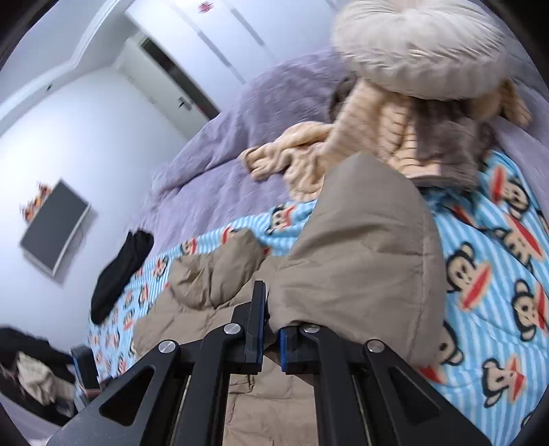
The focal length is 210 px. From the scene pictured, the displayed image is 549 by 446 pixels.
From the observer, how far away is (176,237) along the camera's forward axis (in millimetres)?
676

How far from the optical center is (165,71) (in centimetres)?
155.5

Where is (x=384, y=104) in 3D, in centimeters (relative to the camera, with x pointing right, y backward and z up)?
(21.1, -28.7, 23.7)

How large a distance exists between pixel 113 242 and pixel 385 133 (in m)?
2.06

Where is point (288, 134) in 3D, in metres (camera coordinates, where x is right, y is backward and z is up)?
(0.047, -0.477, 0.245)

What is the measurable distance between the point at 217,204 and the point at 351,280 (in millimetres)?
592

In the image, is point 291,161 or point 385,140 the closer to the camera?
point 385,140

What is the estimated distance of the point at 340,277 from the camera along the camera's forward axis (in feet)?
0.31

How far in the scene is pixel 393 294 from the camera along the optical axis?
0.09 metres

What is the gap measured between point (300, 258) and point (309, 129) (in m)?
0.41

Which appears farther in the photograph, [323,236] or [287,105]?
[287,105]

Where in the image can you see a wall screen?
[55,230]

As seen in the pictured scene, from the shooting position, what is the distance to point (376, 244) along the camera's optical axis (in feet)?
0.32

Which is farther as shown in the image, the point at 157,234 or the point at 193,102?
the point at 193,102

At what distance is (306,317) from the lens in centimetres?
8.2

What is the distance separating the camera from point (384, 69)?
0.21 m

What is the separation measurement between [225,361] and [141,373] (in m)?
0.03

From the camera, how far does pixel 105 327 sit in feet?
2.12
